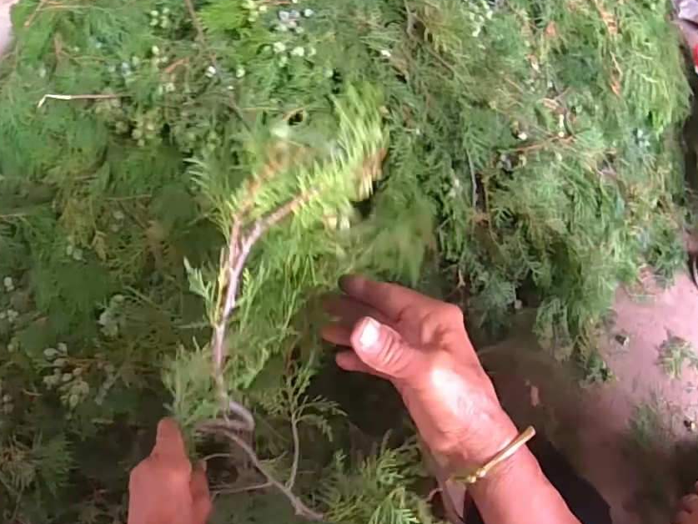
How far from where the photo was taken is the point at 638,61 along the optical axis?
0.748m

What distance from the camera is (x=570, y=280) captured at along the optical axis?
2.457ft

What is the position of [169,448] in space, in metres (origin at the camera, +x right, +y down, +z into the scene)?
(-0.146, 0.157, 0.391)

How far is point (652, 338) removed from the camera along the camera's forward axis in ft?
2.827

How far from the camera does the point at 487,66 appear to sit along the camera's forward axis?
0.681m

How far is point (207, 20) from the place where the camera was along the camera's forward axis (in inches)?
26.47

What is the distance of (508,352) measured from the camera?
738 millimetres

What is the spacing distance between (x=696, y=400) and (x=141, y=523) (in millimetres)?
960

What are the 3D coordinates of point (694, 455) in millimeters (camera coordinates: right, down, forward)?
(668, 335, 746)

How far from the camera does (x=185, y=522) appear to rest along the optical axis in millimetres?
359

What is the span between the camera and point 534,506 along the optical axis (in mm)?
281

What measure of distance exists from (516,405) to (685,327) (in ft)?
1.499

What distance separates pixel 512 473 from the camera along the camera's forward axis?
288 millimetres

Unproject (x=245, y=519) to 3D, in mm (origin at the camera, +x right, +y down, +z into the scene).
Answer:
(-137, 373, 668)
